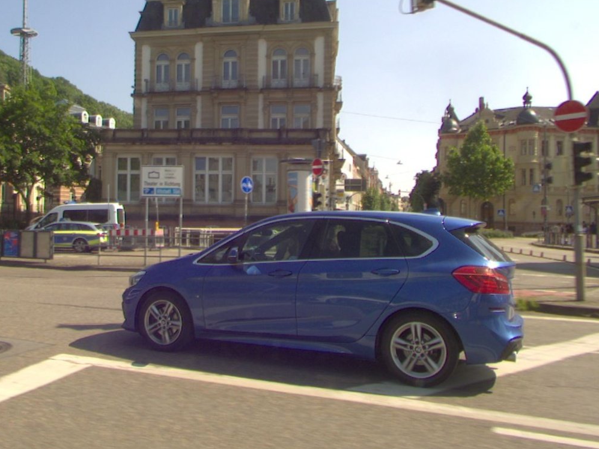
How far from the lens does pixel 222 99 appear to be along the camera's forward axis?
4351 cm

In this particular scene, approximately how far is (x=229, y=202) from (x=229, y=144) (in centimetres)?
361

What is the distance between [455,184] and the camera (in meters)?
76.9

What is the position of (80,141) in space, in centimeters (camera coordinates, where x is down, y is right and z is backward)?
(-539, -1481, -3798)

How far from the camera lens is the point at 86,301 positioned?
10539 mm

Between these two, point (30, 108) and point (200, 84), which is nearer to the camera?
point (30, 108)

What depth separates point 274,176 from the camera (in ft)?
143

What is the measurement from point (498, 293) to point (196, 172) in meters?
33.6

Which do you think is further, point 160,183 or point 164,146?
point 164,146

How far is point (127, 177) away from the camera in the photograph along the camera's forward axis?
37456 mm

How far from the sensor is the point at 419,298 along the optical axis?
18.0 feet

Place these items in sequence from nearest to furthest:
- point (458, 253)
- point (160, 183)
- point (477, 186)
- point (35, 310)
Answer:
point (458, 253)
point (35, 310)
point (160, 183)
point (477, 186)

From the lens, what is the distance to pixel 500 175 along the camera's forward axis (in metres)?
76.2

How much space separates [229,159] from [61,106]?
12.8 metres

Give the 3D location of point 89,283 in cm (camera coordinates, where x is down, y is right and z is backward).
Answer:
(143, -519, -1403)

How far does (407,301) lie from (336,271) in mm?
692

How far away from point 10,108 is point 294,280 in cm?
3776

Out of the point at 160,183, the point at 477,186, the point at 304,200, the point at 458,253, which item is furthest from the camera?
the point at 477,186

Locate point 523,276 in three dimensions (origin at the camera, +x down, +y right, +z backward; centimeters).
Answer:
(43, 191, -558)

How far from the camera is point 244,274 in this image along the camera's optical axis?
604cm

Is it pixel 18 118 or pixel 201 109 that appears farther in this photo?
pixel 201 109

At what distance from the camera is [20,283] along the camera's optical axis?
13.3 meters

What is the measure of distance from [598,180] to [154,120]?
121ft
